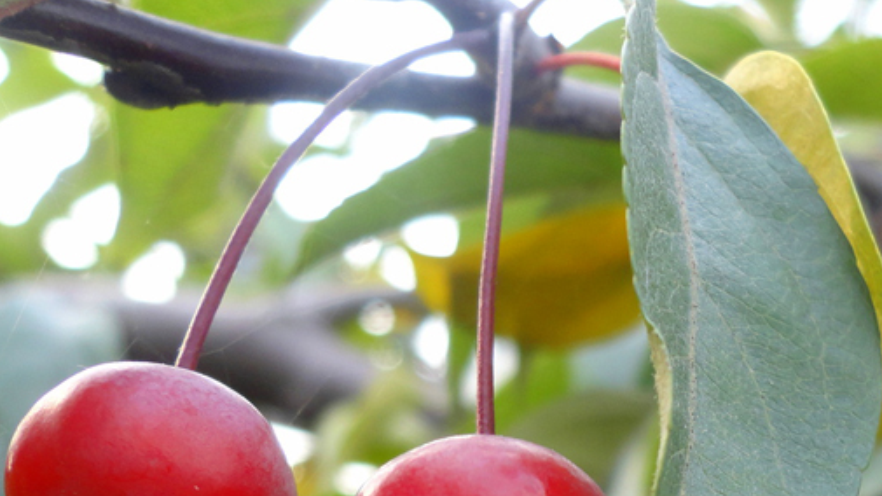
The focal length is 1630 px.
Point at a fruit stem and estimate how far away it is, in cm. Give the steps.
Pixel: (495, 224)
Edge pixels: (481, 430), (509, 11)
Size in pixels = √((509 - 481)² + (430 - 11)²) = 420 px
Actual size ≈ 2.0 cm
Distance = focal length × actual size / size in pixels = 1630 × 2.0 / 420 = 7.8 cm
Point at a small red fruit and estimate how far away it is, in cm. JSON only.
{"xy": [152, 491], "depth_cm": 7.0}
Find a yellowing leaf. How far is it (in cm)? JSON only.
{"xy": [842, 201], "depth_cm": 7.6}
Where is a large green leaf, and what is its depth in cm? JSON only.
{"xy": [729, 413], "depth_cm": 6.7}
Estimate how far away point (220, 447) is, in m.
0.071
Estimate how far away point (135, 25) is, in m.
0.083
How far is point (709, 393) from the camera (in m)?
0.067
